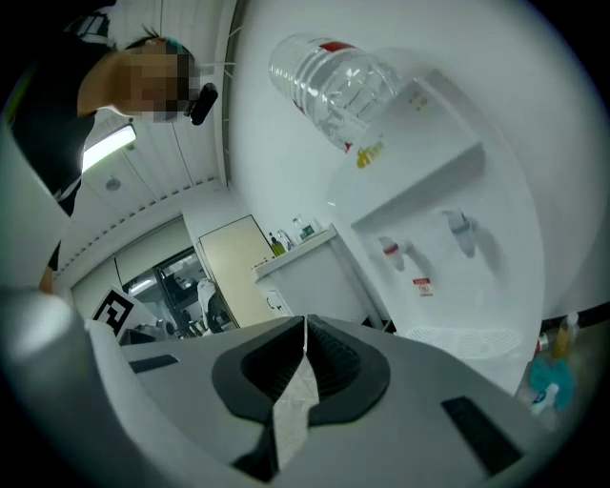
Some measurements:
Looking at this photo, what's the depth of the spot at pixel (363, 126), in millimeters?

229 mm

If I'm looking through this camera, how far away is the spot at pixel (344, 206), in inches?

10.9 in

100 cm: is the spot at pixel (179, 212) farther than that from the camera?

yes

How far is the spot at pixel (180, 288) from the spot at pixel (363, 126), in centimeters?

315.3 cm

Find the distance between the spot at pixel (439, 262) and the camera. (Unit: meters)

0.189 m

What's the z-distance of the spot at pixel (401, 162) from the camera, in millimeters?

154 mm

